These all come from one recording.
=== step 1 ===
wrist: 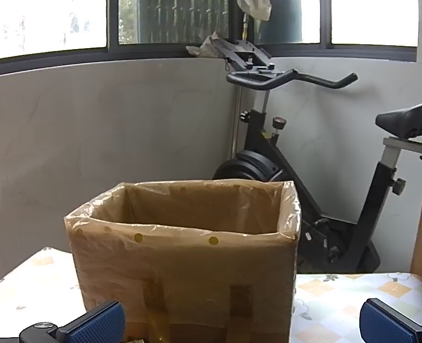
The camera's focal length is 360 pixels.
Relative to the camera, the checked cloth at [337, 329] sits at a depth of 21.3 inches.
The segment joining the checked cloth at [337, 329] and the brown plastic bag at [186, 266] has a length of 12.1 inches.
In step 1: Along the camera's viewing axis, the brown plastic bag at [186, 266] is 16.6 inches out.
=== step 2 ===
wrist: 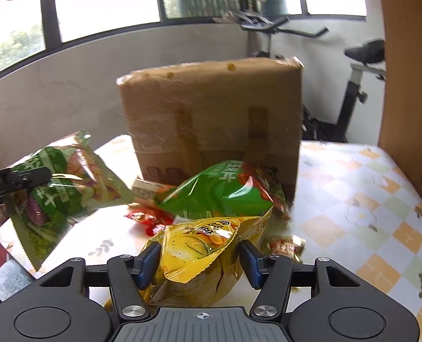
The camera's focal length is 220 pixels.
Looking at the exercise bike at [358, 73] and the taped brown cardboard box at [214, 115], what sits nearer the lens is the taped brown cardboard box.
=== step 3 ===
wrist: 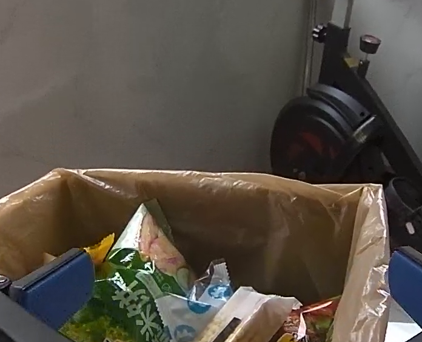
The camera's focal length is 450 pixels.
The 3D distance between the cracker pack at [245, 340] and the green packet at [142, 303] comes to 3.2 inches.
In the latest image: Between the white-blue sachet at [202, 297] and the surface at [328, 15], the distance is 55.6 inches.
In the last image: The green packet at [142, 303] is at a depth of 12.0 inches.
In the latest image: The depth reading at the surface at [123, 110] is 53.2 inches.
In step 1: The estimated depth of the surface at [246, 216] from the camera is 23.4 inches.
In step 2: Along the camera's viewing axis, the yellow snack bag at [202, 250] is 4.4 inches out.
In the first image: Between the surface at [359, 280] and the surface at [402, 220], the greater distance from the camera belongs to the surface at [402, 220].
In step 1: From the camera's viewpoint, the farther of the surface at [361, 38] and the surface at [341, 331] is the surface at [361, 38].
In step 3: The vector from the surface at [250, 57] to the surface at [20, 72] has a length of 29.9 inches.
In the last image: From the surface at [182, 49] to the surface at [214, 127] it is 11.6 inches.
